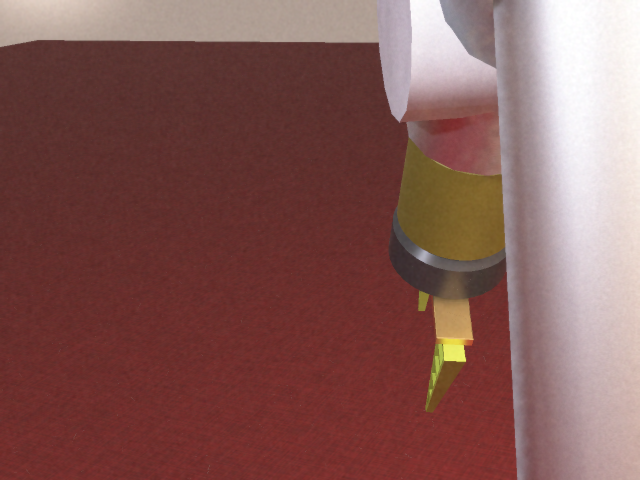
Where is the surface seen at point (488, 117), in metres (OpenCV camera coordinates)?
(0.079, -0.057, 0.467)

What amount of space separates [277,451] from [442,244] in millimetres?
729

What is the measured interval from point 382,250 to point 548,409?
1.631 m

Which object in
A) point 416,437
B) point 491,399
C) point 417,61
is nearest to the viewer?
point 417,61

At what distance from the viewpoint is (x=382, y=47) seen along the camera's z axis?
1.642 feet

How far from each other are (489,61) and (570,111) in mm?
168

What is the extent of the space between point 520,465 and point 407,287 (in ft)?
4.650

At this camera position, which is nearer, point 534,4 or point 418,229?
point 534,4

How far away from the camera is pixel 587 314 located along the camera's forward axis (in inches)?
10.56

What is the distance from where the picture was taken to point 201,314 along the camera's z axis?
64.83 inches

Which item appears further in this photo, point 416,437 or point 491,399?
point 491,399

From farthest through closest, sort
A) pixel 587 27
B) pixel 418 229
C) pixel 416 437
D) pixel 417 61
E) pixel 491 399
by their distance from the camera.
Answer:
pixel 491 399, pixel 416 437, pixel 418 229, pixel 417 61, pixel 587 27

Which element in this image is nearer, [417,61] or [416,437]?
[417,61]

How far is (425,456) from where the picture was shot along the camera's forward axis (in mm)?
1179

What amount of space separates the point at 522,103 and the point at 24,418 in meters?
1.175

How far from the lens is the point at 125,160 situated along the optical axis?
277.2 cm

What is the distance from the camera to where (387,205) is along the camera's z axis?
7.235ft

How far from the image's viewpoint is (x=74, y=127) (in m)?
3.279

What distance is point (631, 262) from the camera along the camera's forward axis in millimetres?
261

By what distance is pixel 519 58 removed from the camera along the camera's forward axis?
27.4 cm

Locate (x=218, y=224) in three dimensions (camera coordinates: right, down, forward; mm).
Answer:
(-217, -33, 2134)

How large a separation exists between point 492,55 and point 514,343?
0.529ft

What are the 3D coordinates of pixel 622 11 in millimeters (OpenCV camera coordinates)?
(77, -58, 254)
